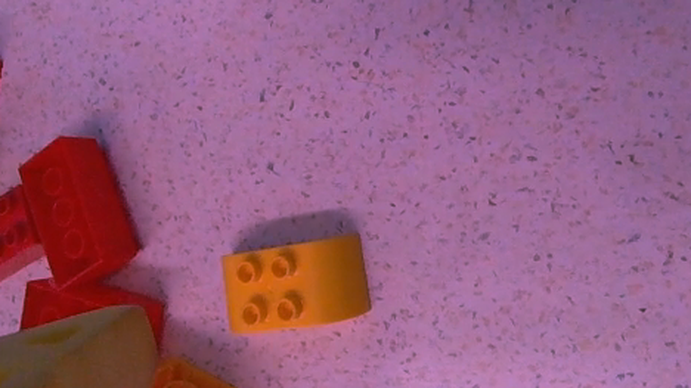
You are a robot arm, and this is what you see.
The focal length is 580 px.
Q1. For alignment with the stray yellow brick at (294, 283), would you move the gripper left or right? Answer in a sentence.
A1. The answer is left.

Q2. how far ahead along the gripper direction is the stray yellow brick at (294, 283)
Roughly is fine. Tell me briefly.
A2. About 10 centimeters, forward only.

